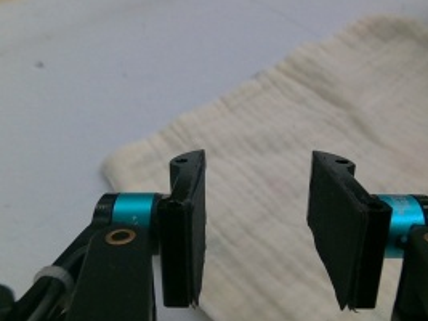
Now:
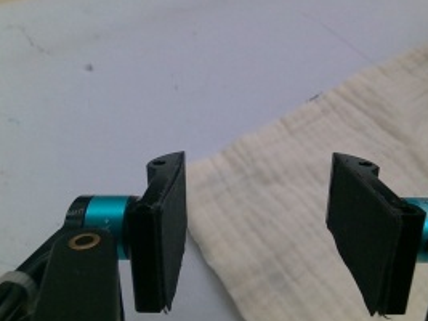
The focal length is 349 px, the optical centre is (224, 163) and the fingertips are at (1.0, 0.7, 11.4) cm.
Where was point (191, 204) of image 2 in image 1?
[125, 181]
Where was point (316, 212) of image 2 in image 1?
[255, 180]
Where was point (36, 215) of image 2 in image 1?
out of view
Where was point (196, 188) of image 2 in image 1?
[131, 167]
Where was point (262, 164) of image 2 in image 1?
[199, 140]
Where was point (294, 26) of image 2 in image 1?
[236, 13]
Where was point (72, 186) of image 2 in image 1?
[22, 173]
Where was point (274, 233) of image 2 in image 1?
[211, 201]
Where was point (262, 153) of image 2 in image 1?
[199, 129]
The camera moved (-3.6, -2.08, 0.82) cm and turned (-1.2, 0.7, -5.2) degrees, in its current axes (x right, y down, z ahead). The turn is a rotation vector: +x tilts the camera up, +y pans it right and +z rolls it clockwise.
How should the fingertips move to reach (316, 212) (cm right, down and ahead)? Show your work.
In image 1: (255, 180)
Lens distortion: small
With the camera's turn undone = (255, 180) rotated by (1.2, -0.7, 5.2) degrees = (249, 175)
Shift in x = 249 − 316 = -67 px
Pixels from centre = 249 − 224 = 25 px
Depth = (focal length × move right − pixels from centre × move ahead) / shift = (349 × (-3.6) − 25 × 0.82) / (-67) = (-1256.4 − 20.5) / (-67) = -1276.9 / (-67) = 19.1 cm
Right of the camera = (x − centre x) × depth / focal length = (316 − 224) × 19.1 / 349 = 5.0 cm
Down from the camera = (y − centre y) × depth / focal length = (212 − 163) × 19.1 / 349 = 2.7 cm
Offset = (right, down, depth) − fingertips = (5.0, 2.7, 19.1) − (1.0, 0.7, 11.4) = (4.0, 2.0, 7.7) cm
If I closed now, would that point be between the fingertips? no
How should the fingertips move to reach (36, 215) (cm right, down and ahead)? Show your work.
In image 1: out of view, so can't triangulate
Estimated depth ≈ 16.6 cm
Right of the camera = (x − centre x) × depth / focal length = (36 − 224) × 16.6 / 349 = -8.9 cm
Down from the camera = (y − centre y) × depth / focal length = (215 − 163) × 16.6 / 349 = 2.5 cm
Offset = (right, down, depth) − fingertips = (-8.9, 2.5, 16.6) − (1.0, 0.7, 11.4) = (-9.9, 1.8, 5.2) cm
If I closed now, would that point be between the fingertips? no
